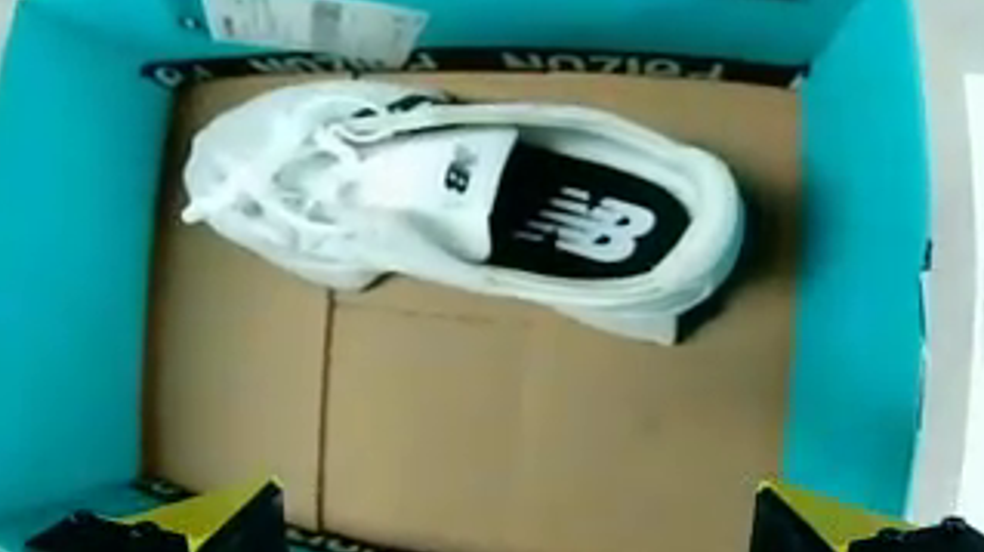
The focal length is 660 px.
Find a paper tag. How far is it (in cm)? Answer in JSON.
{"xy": [303, 16], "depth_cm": 28.5}
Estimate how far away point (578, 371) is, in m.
0.33
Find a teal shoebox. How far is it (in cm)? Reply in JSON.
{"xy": [29, 306], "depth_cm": 27.6}
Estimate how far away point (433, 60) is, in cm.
33.8
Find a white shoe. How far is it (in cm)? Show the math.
Pixel: (458, 205)
Edges: (450, 288), (481, 103)
Apparent span = sqrt((481 - 450)^2 + (288 - 103)^2) = 188 px
True span ≈ 7.5 cm
Distance = focal length * true span / apparent span = 660 * 7.5 / 188 = 26.3 cm
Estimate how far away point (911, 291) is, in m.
0.17
